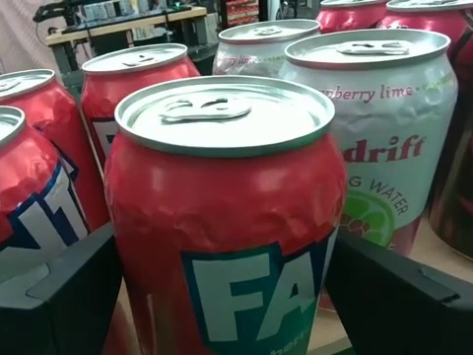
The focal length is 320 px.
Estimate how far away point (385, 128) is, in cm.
10.0
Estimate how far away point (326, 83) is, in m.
0.104
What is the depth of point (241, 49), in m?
0.158
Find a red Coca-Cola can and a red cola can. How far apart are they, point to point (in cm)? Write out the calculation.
Red Coca-Cola can: at (345, 15), depth ≈ 21.8 cm
Red cola can: at (225, 181), depth ≈ 6.5 cm
Difference in the image plane ≈ 15.1 cm
Depth difference = 21.8 - 6.5 = 15.3 cm
Straight-line distance = sqrt(difference in the image plane^2 + depth difference^2) = sqrt(15.1^2 + 15.3^2) = 21.5 cm
